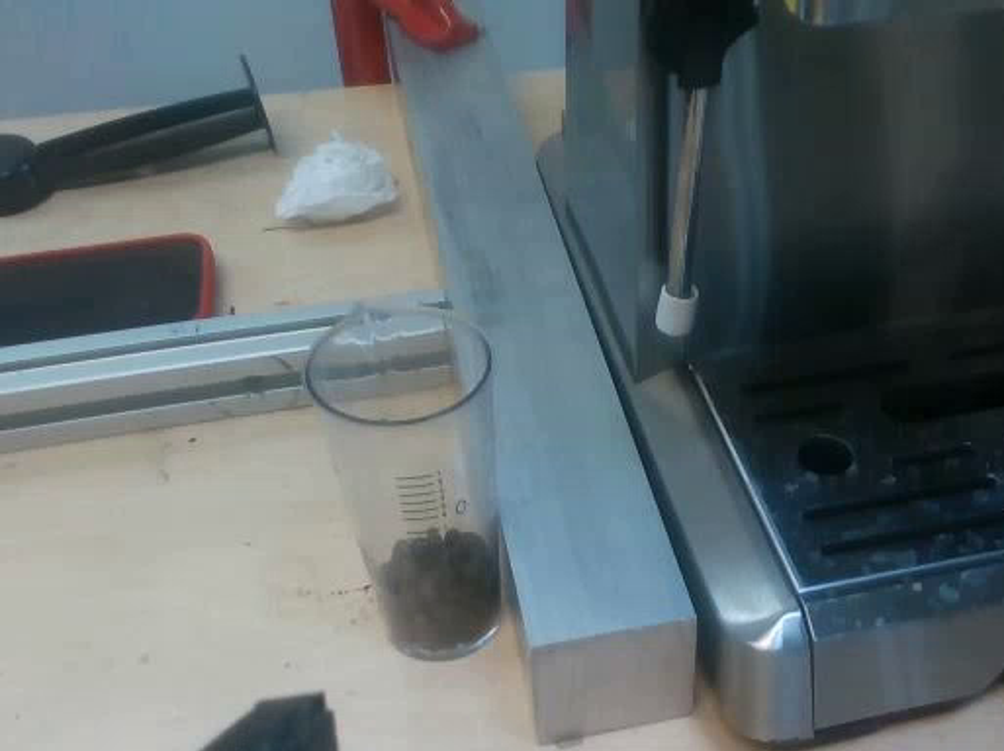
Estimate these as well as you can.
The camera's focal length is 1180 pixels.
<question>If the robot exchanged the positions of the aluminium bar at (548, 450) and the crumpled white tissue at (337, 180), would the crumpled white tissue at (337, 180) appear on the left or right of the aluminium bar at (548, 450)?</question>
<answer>right</answer>
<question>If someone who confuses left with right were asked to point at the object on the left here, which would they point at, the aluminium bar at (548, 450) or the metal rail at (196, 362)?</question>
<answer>the aluminium bar</answer>
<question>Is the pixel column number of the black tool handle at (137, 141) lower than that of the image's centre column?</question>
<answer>yes</answer>
